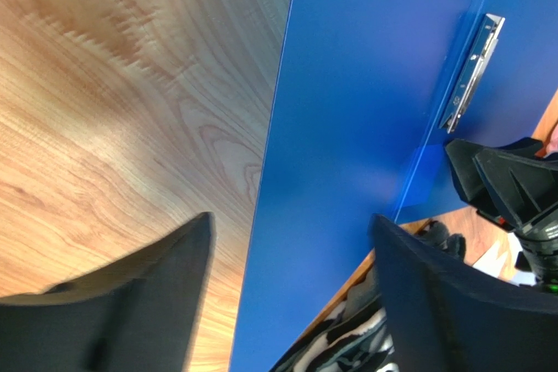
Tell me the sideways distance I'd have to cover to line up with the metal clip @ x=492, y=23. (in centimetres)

16.1 centimetres to the right

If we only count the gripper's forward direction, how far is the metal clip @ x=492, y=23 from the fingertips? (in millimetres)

201 millimetres

